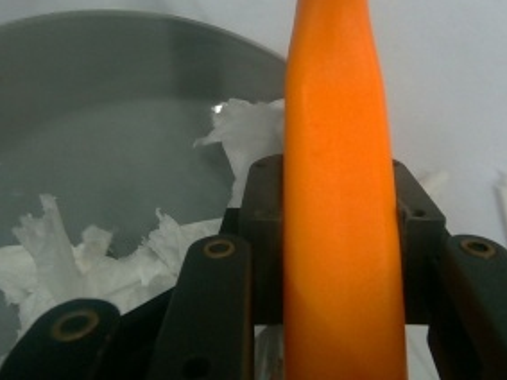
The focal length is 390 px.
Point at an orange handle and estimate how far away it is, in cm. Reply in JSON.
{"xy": [344, 294], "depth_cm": 7.2}
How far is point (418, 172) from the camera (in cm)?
17.1
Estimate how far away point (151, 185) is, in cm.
15.9
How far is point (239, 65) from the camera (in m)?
0.186
